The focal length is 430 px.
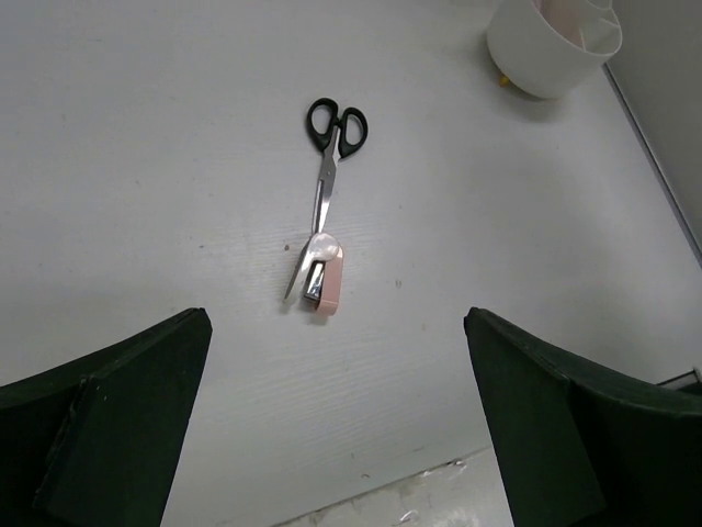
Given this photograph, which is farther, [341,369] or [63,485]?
[341,369]

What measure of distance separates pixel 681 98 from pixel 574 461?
2.563ft

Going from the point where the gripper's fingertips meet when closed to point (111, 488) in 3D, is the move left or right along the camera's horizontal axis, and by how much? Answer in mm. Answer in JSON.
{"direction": "left", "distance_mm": 45}

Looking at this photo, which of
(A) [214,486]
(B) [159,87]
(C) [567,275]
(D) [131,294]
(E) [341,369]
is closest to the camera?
(A) [214,486]

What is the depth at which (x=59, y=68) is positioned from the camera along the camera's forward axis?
0.356m

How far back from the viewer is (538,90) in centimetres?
54.1

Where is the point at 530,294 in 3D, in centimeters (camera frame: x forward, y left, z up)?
(45.3, -18.7, -2.6)

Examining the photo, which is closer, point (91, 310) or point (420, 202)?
point (91, 310)

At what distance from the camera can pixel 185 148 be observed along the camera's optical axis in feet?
1.217

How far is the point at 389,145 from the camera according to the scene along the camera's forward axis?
45.5cm

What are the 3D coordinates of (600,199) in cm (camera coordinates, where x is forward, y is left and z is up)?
(55.2, -32.0, 9.1)

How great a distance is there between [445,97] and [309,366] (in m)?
0.361

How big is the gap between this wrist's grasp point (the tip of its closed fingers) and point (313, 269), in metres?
0.204

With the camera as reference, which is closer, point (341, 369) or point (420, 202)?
point (341, 369)

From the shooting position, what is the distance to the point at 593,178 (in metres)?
0.563

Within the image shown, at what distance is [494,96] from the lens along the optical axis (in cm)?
54.6

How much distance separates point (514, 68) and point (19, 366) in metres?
0.579

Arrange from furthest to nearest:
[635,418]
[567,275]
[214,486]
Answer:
1. [567,275]
2. [214,486]
3. [635,418]

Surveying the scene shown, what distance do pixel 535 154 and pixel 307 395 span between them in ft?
1.350

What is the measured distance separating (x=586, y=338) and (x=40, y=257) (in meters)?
0.507

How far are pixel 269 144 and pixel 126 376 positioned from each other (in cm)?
33.9

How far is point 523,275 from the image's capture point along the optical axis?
0.459 m

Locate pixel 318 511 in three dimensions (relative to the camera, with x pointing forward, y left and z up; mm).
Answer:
(310, 26, -175)

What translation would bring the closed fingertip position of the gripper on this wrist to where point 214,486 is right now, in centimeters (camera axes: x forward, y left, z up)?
(14.3, 9.0, -13.3)

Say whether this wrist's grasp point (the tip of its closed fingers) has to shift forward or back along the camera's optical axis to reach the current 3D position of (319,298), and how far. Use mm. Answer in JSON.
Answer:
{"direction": "forward", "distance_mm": 196}

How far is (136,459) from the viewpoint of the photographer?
0.329 feet

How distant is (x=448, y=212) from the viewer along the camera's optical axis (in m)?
0.451
